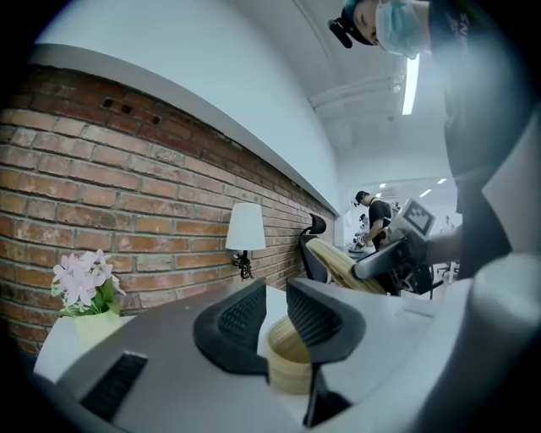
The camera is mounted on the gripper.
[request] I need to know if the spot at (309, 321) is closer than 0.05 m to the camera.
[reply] No.
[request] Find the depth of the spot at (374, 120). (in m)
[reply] Close to 1.81 m.
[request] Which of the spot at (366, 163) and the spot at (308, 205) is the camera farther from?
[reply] My answer is the spot at (366, 163).
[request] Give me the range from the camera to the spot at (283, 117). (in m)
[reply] 0.74 m, roughly.
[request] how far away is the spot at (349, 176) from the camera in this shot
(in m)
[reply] Maybe 2.70 m.
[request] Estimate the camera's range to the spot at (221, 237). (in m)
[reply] Somewhere near 0.51 m.
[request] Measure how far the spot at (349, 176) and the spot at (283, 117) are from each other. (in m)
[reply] Roughly 2.66 m.
